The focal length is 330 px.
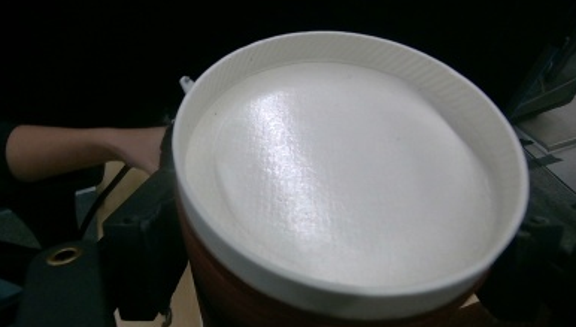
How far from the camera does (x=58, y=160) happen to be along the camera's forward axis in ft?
1.469

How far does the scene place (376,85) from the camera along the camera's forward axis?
91 millimetres

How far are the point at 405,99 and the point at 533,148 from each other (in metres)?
2.028

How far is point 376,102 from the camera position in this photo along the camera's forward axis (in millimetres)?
88

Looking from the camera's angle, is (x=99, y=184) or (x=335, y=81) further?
(x=99, y=184)

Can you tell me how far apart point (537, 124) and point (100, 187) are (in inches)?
82.76

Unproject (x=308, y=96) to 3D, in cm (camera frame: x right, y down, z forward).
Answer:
(0.5, -1.8, 8.7)

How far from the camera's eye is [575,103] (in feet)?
6.102

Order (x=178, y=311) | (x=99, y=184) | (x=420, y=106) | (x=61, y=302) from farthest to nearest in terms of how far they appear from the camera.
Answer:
(x=99, y=184) → (x=178, y=311) → (x=420, y=106) → (x=61, y=302)

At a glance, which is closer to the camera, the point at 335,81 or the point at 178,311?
the point at 335,81

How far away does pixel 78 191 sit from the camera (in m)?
0.528

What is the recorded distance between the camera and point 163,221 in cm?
7.1

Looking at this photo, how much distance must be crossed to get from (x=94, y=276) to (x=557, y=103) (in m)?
2.296

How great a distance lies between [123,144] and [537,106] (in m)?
2.059

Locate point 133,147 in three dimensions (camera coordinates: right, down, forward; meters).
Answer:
(-0.210, -0.023, 0.439)

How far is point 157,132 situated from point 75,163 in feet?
0.426

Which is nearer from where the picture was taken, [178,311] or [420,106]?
[420,106]

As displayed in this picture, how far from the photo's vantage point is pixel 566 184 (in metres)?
1.535

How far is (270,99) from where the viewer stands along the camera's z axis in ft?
0.281

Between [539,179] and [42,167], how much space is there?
6.305ft

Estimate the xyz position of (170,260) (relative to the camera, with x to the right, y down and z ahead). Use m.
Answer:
(-0.028, 0.023, 0.076)

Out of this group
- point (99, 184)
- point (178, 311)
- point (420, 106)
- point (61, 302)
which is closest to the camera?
point (61, 302)

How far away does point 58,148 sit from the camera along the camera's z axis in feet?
1.450
